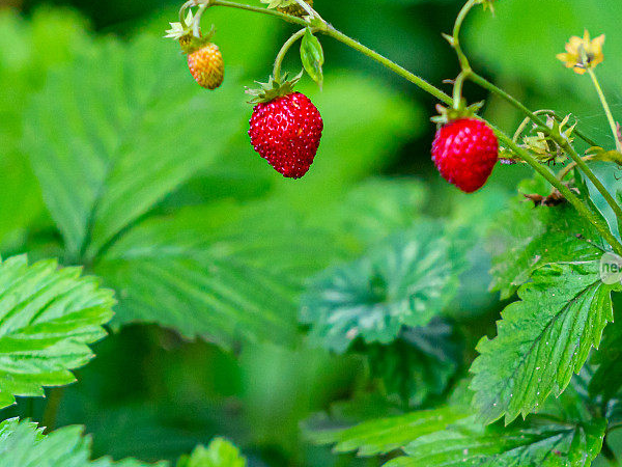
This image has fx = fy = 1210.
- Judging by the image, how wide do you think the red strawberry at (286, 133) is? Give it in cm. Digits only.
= 1.2
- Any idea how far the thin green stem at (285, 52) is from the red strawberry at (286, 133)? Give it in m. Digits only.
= 0.017
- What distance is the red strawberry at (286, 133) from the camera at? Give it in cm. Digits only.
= 20.7
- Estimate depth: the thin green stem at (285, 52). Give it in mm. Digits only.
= 195
